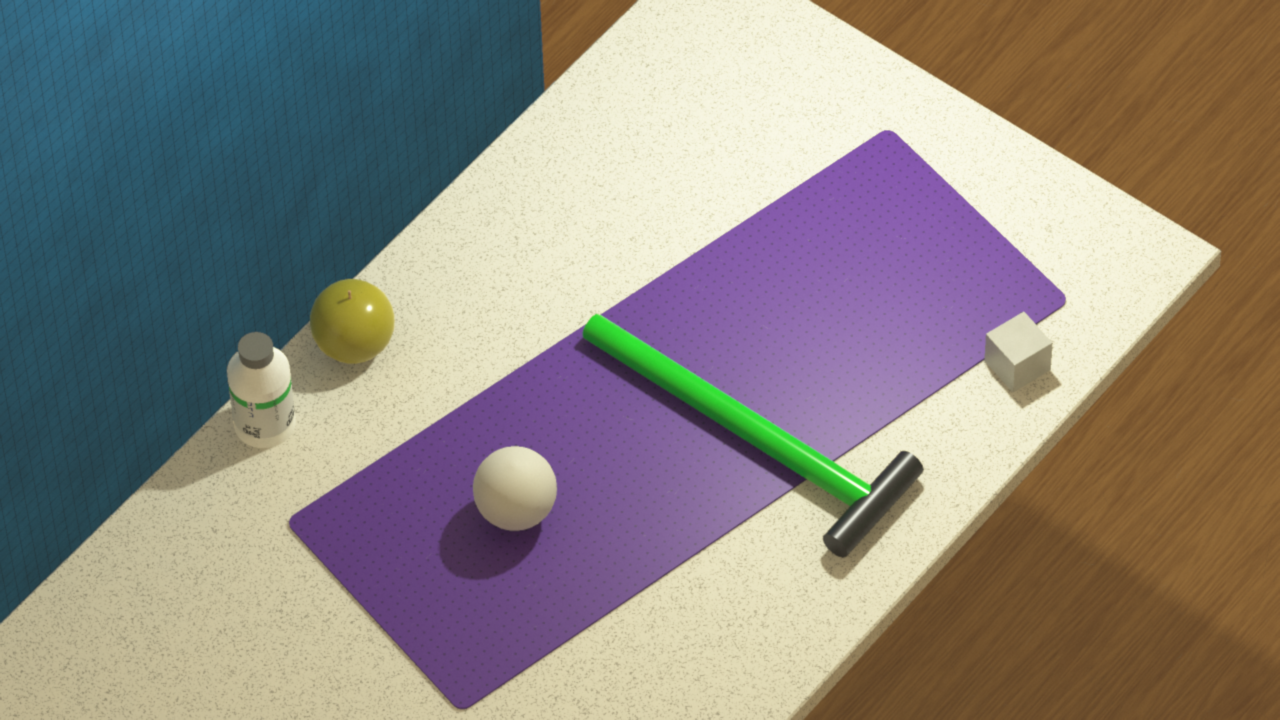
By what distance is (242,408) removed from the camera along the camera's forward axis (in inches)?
194.49

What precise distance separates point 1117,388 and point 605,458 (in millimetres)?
1193

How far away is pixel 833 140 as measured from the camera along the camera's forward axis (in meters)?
5.168

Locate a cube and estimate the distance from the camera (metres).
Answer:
[1018, 352], 4.977 metres

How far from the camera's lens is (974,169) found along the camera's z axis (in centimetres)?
514.6

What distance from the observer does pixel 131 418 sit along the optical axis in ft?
17.629

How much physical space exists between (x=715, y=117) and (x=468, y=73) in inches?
17.95

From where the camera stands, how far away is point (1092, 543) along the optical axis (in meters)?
5.919

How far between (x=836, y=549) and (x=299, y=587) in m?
0.461

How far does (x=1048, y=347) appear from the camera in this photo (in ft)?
16.350

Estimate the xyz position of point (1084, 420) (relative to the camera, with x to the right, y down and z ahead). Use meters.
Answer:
(0.468, 0.064, 6.009)

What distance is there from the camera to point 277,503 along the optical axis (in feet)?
16.233

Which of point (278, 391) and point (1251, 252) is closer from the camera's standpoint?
point (278, 391)

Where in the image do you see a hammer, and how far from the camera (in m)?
(768, 437), 4.947 m

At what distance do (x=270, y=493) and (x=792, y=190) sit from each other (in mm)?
559

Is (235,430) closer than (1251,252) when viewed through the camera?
Yes

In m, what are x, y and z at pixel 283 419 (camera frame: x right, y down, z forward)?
(-0.310, 0.052, 4.960)

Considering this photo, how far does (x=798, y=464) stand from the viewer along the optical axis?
16.190ft
